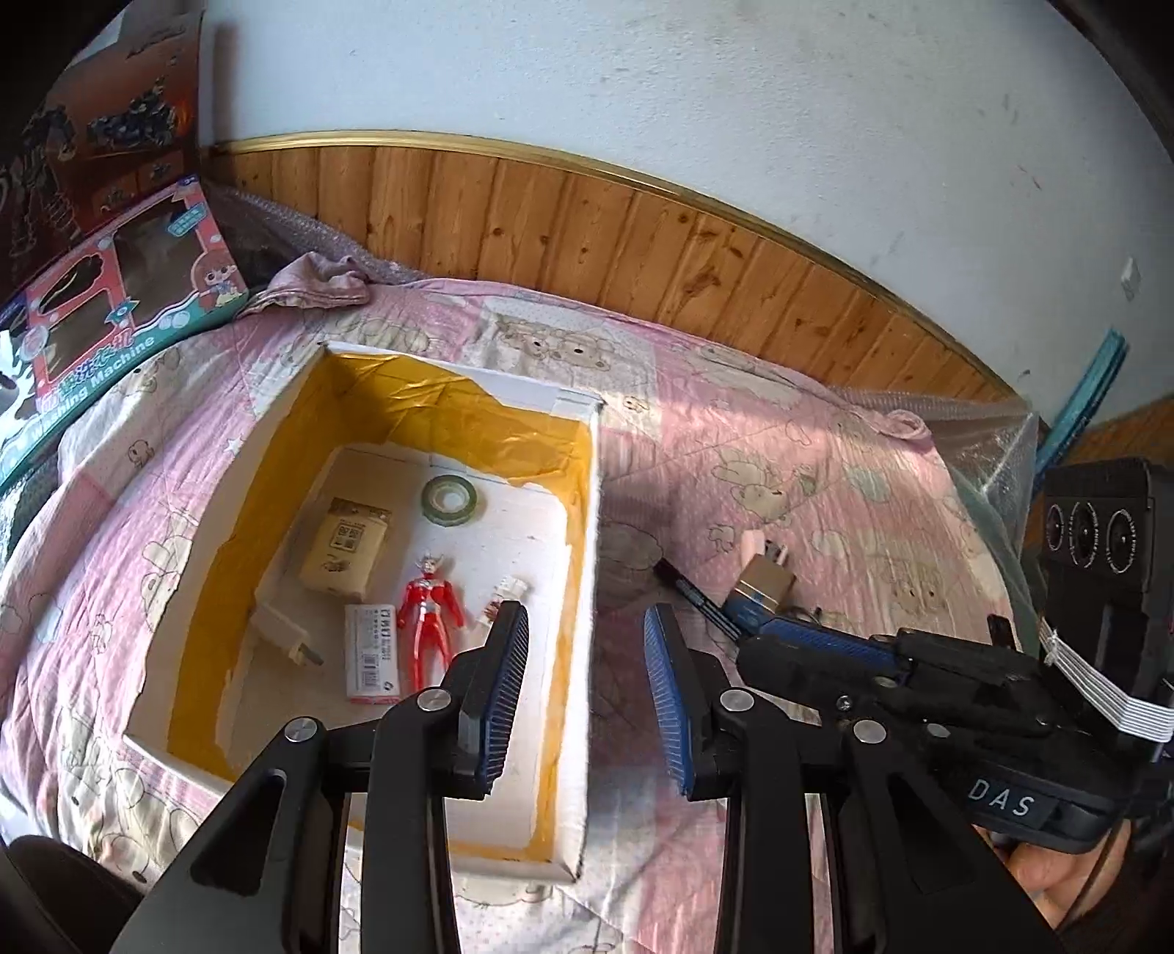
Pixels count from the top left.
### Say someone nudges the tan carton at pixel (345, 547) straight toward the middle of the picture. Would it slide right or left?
right

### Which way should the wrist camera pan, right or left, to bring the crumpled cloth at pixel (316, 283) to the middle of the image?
left

